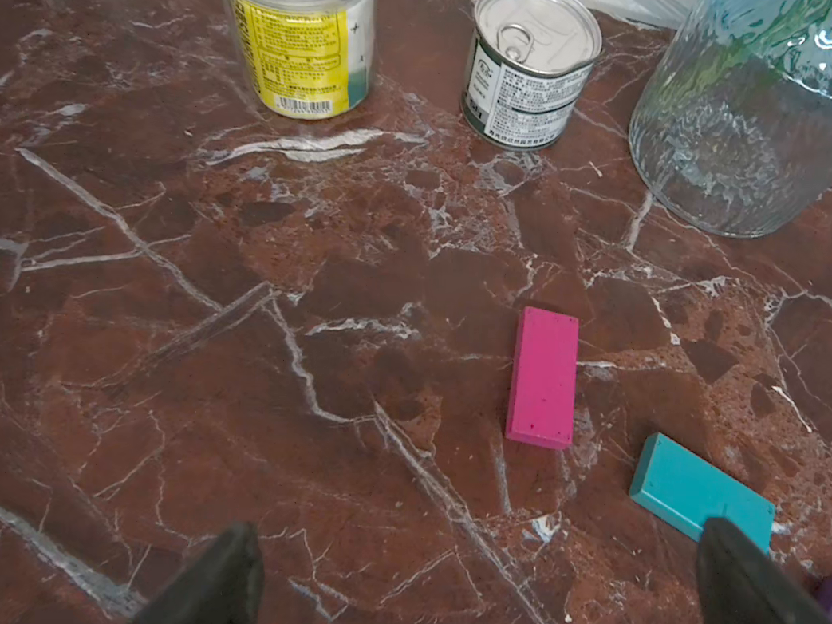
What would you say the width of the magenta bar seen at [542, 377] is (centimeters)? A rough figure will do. about 3 centimeters
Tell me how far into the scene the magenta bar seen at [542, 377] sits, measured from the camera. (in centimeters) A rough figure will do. about 26 centimeters
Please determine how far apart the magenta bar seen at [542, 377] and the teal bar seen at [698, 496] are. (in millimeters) about 85 millimeters
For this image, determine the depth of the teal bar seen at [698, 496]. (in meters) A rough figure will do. about 0.24 meters
